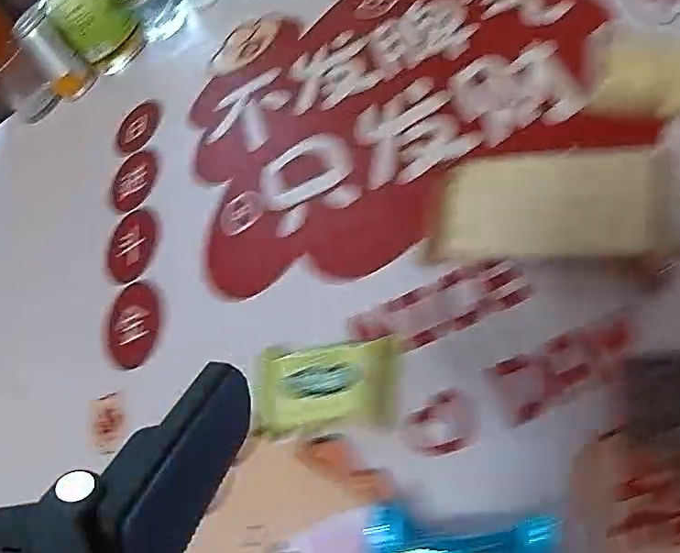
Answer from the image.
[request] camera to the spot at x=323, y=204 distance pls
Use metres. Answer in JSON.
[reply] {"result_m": 0.33}
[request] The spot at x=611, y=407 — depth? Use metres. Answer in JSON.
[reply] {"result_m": 0.22}
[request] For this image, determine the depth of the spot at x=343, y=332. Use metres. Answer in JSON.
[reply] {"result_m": 0.29}
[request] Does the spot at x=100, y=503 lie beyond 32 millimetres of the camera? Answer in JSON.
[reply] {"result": true}
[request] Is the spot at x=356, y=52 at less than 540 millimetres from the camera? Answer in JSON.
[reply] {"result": true}
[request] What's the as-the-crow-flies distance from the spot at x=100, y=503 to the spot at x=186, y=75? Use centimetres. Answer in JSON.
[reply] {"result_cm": 45}
